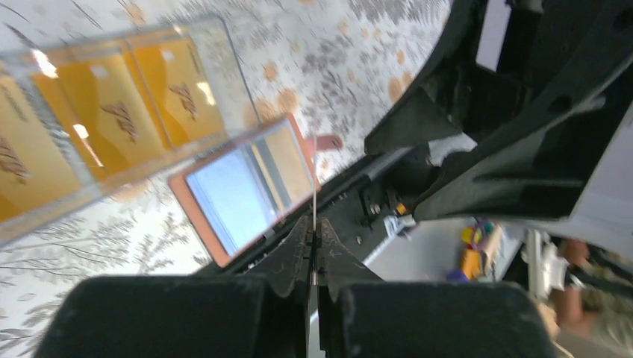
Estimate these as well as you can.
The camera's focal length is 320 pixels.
est. length of the yellow VIP credit card @ (x=163, y=63) (centimetres): 8.7
the yellow VIP credit card @ (x=163, y=63) real width (centimetres): 5.8
estimated depth of the yellow VIP credit card @ (x=163, y=63) (centimetres): 27.8
